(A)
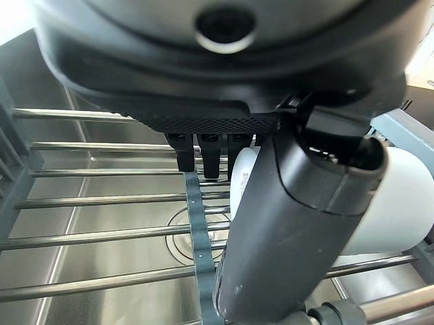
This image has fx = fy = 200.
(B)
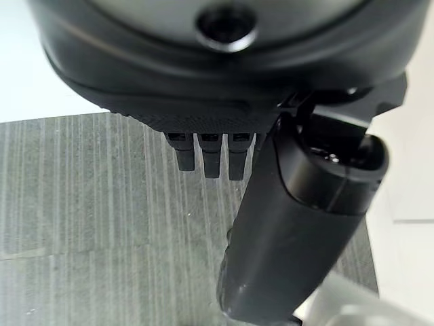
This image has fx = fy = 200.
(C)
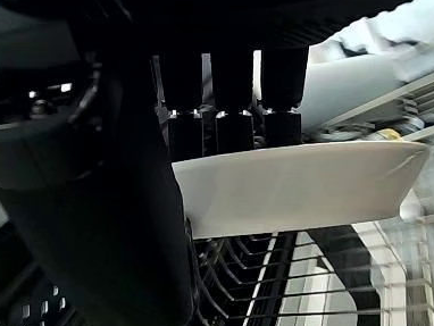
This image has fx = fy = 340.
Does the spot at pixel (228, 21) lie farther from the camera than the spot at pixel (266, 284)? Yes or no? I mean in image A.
no

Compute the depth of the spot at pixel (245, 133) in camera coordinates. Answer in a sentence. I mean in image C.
I'd say 13.8 cm.

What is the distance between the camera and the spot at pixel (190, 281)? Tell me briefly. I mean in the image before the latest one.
57.6 cm or so.

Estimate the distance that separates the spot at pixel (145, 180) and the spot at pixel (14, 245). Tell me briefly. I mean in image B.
Estimated: 38.0 cm.

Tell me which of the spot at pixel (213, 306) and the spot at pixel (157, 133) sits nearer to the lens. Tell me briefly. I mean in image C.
The spot at pixel (157, 133).

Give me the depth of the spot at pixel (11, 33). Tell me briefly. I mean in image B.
Roughly 39.3 cm from the viewpoint.

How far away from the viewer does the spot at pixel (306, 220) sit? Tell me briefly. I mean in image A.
About 6.9 cm from the camera.

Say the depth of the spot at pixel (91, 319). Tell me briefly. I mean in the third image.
About 8.9 cm from the camera.

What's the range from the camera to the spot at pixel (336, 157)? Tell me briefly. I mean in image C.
12.2 cm, roughly.

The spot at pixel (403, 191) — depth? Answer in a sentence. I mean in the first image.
I'd estimate 11.1 cm.

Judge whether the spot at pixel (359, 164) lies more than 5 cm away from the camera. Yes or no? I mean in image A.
yes

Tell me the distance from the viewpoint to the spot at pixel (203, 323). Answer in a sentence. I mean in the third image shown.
It's roughly 35.7 cm from the lens.

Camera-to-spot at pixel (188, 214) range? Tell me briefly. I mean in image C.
Roughly 12.7 cm.

